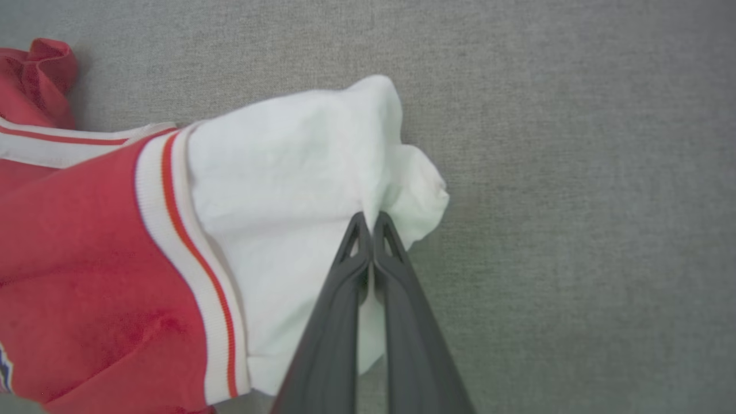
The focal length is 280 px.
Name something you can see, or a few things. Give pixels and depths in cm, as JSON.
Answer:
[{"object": "white sleeve", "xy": [287, 173], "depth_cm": 10.6}]

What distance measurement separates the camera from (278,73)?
0.152 meters

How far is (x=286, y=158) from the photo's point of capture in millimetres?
104

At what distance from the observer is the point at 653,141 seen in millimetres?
125

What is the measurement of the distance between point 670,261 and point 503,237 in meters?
0.074

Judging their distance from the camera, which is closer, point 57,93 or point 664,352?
point 664,352

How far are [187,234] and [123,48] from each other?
15.8cm

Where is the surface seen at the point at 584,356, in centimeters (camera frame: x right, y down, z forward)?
(9.7, 6.7, 11.9)

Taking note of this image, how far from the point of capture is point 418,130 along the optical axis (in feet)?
0.453

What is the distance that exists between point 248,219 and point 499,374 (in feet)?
0.421

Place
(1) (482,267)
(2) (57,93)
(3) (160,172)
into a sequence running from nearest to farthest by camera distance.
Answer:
(3) (160,172) → (1) (482,267) → (2) (57,93)

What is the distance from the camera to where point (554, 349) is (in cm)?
12.1

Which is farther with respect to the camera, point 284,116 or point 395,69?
point 395,69

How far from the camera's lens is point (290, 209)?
0.107 metres

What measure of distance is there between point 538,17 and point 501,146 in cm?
7.4

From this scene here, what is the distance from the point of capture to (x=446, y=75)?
14.0 cm

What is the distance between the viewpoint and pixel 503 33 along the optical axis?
14.1 centimetres

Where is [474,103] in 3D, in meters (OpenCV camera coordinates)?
(0.054, -0.050, 0.137)
